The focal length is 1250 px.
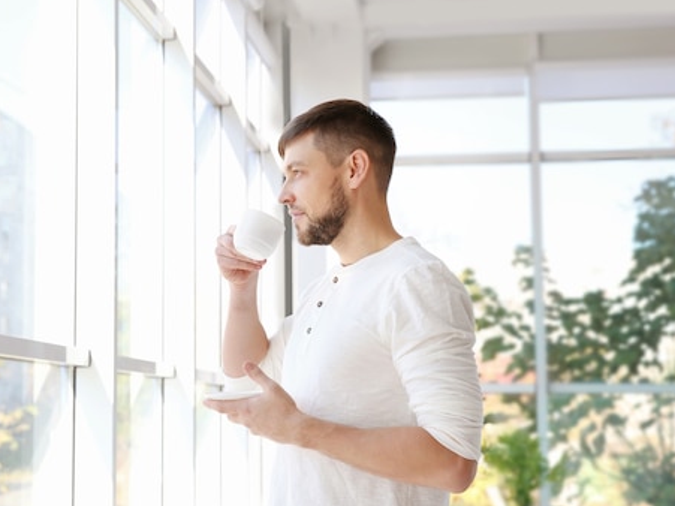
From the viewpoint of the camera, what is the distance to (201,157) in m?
4.48

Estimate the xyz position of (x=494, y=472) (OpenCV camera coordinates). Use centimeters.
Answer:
(87, 122, 700)

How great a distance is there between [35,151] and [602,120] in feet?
17.6

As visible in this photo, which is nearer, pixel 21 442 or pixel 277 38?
pixel 21 442

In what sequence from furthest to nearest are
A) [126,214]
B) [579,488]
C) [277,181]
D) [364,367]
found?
[579,488], [277,181], [126,214], [364,367]

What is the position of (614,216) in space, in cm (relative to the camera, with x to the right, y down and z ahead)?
(161, -21, 739)

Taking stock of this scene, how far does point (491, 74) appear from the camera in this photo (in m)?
7.48

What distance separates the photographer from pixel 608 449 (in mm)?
7224

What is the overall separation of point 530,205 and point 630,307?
0.82m

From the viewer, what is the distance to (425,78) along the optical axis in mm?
7475

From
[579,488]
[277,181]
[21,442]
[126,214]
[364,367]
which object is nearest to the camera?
[364,367]

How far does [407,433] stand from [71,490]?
4.33ft

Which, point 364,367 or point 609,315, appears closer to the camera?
point 364,367

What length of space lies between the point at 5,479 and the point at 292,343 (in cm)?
71

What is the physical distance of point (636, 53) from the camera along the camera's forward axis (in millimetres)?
7377

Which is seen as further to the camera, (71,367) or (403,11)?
(403,11)

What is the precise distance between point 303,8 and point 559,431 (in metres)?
2.98

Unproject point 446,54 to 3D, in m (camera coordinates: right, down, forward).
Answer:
(0.65, -1.18, 7.51)

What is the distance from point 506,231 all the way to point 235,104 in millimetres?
2962

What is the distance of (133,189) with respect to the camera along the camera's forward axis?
135 inches

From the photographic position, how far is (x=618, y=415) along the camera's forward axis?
725 cm

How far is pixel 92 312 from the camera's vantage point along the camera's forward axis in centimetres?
284

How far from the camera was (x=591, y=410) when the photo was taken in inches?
287
